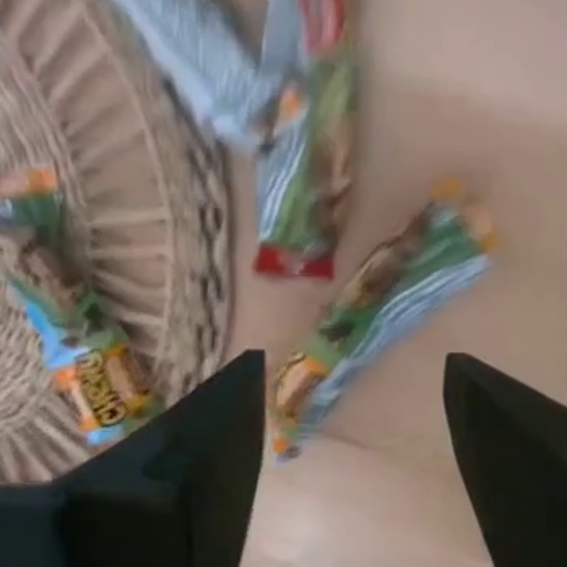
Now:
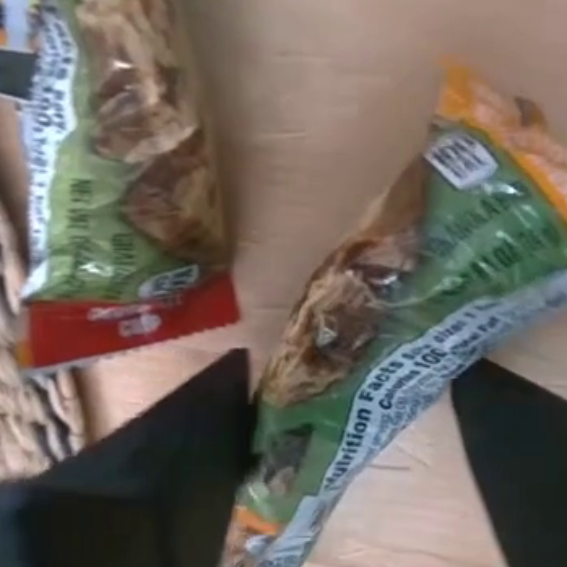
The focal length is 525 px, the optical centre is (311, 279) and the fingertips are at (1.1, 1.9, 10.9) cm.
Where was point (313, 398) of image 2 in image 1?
[359, 309]
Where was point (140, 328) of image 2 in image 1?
[290, 266]
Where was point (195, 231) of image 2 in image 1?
[329, 225]
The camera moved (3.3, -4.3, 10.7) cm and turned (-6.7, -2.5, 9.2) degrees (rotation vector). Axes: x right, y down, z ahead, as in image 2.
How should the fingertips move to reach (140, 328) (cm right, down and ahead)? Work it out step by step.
Same point in image 1: (290, 266)
Lens distortion: small
Without the rotation = (290, 266) rotated by (6.7, 2.5, -9.2) degrees = (306, 206)
Shift in x = 306 - 140 = 166 px
Pixels from centre = 306 - 311 = -5 px
Depth = (focal length * move right - pixels from centre * move ahead) / shift = (525 * 3.3 - (-5) * 10.7) / 166 = (1732.5 - (-53.5)) / 166 = 1786 / 166 = 10.8 cm
Right of the camera = (x - centre x) * depth / focal length = (140 - 311) * 10.8 / 525 = -3.5 cm
Down from the camera = (y - centre y) * depth / focal length = (328 - 279) * 10.8 / 525 = 1.0 cm
From the fingertips = (right, down, depth) - fingertips = (-3.5, 1.0, 10.8) - (1.1, 1.9, 10.9) = (-4.6, -0.9, -0.1) cm
Would closing now pinch that exact spot? maybe
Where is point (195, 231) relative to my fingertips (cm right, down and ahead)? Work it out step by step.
Same point in image 1: (329, 225)
Lens distortion: small
Without the rotation = (329, 225) rotated by (6.7, 2.5, -9.2) degrees = (338, 158)
Shift in x = 338 - 195 = 143 px
Pixels from centre = 338 - 311 = 27 px
Depth = (focal length * move right - pixels from centre * move ahead) / shift = (525 * 3.3 - 27 * 10.7) / 143 = (1732.5 - 288.9) / 143 = 1443.6 / 143 = 10.1 cm
Right of the camera = (x - centre x) * depth / focal length = (195 - 311) * 10.1 / 525 = -2.2 cm
Down from the camera = (y - centre y) * depth / focal length = (231 - 279) * 10.1 / 525 = -0.9 cm
From the fingertips = (right, down, depth) - fingertips = (-2.2, -0.9, 10.1) - (1.1, 1.9, 10.9) = (-3.3, -2.8, -0.8) cm
Would closing now pinch that exact spot? no
